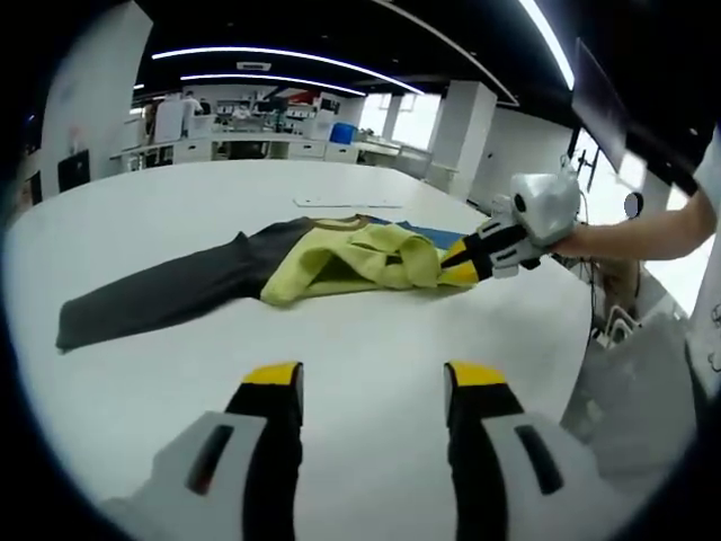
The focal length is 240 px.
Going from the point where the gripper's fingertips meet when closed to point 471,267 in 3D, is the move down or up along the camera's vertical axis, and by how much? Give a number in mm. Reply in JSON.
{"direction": "up", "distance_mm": 46}

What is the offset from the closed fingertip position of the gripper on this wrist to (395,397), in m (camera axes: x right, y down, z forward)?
(0.024, 0.064, 0.056)

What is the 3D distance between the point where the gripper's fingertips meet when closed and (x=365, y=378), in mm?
84

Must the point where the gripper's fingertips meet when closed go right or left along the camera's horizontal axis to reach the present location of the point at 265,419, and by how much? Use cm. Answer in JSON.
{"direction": "left", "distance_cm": 3.3}

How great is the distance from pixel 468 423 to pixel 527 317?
13.61 inches

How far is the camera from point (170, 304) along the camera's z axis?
7.32 inches

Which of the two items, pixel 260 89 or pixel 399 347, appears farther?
pixel 260 89

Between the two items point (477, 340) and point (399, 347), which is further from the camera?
point (477, 340)

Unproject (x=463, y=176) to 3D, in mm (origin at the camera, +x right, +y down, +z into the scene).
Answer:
(1845, -1758, 4285)

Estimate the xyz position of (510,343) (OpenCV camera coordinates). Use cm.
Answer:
(18.6, 10.6, 26.6)

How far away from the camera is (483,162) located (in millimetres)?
4787

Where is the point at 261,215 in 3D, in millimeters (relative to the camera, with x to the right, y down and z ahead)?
(-212, -93, 419)

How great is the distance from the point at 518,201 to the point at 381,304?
0.668 ft

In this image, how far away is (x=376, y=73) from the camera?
14.269 feet

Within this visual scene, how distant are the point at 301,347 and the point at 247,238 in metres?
0.204

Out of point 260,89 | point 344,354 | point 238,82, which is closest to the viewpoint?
point 344,354

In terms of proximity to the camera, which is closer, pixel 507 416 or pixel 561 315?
pixel 507 416

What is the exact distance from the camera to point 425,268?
12.26 inches

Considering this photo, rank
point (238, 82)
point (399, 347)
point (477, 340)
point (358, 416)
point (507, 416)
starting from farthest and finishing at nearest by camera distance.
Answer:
point (238, 82) > point (477, 340) > point (399, 347) > point (358, 416) > point (507, 416)

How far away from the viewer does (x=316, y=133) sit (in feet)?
7.468

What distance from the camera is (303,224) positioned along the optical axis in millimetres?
401

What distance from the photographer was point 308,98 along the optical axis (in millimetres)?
5611

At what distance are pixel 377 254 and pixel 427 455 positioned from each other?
25.4 cm

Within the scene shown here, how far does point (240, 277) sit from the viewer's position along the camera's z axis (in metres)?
0.246

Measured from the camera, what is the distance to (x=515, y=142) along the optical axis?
160.45 inches

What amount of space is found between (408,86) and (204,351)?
6694 millimetres

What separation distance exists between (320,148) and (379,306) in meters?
2.418
